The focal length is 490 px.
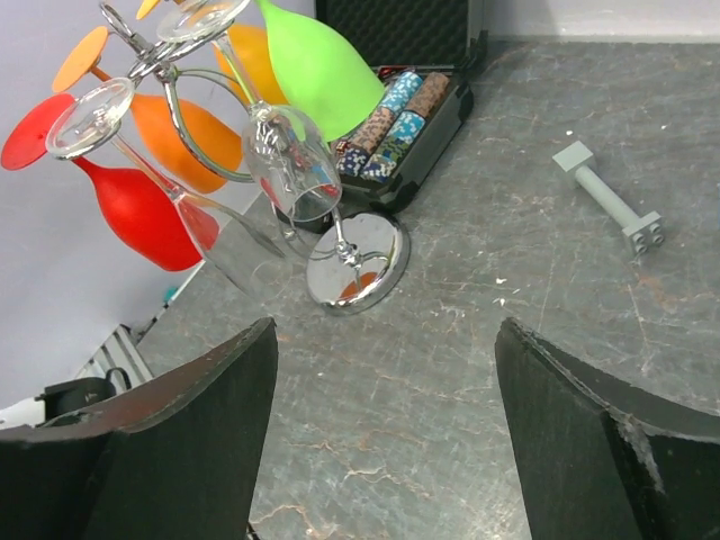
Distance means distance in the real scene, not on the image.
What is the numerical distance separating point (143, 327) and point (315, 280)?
0.411 meters

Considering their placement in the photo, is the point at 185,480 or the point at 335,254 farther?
the point at 335,254

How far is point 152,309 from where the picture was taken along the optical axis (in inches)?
35.13

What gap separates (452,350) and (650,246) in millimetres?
206

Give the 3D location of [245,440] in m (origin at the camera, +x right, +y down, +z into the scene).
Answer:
(-0.027, 0.040, 0.117)

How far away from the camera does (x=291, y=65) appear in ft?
1.389

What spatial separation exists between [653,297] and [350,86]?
12.67 inches

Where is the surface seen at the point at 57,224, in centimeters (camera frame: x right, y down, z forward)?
(-45.4, -6.9, 76.1)

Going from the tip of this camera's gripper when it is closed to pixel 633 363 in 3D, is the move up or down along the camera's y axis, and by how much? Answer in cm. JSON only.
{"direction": "down", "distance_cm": 5.9}

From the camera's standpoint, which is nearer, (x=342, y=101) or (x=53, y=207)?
(x=342, y=101)

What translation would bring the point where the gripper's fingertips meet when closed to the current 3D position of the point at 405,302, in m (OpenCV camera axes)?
(0.044, 0.019, 0.398)

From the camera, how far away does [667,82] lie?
50.9 cm

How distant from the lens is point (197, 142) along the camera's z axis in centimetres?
51.2

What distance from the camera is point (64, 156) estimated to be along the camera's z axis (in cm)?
32.5

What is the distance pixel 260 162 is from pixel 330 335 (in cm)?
25.7

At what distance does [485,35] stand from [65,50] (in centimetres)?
57.6

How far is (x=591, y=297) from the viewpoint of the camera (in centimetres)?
42.9

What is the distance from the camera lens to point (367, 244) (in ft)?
1.981

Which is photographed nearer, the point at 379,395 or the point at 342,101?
the point at 342,101

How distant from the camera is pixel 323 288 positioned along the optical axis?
1.985 ft

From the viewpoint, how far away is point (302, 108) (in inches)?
17.14

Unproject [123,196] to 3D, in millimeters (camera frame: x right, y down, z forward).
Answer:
(-210, -66, 447)

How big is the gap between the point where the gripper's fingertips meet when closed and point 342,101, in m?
0.333

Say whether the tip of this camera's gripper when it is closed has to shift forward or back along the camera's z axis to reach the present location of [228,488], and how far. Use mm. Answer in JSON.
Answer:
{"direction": "back", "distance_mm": 44}

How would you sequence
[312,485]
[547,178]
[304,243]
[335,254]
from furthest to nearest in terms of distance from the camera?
1. [304,243]
2. [335,254]
3. [547,178]
4. [312,485]

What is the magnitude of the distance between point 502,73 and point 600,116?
0.185 meters

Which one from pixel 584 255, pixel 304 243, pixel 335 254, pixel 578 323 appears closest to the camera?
pixel 578 323
